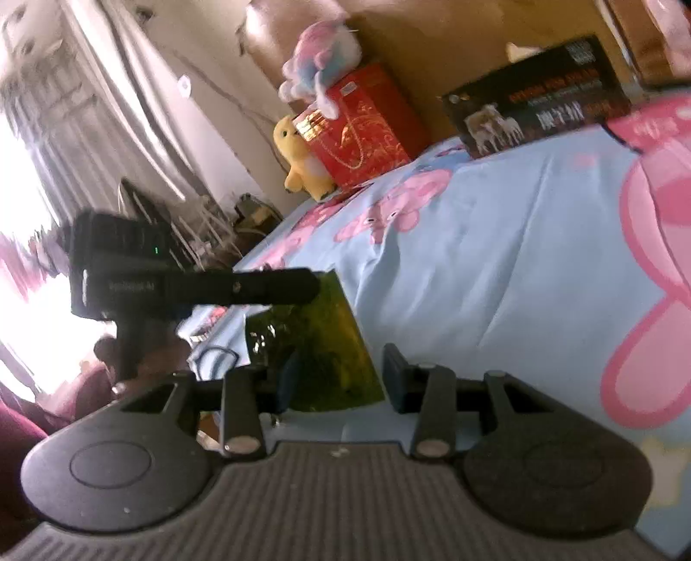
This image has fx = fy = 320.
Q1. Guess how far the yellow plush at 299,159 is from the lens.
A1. Around 702 millimetres.

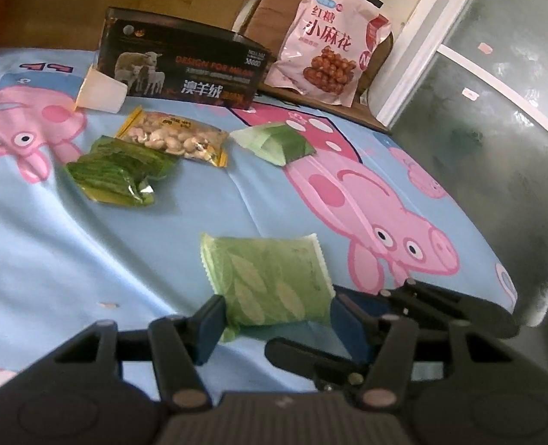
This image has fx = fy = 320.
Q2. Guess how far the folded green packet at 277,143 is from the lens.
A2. Around 309 millimetres.

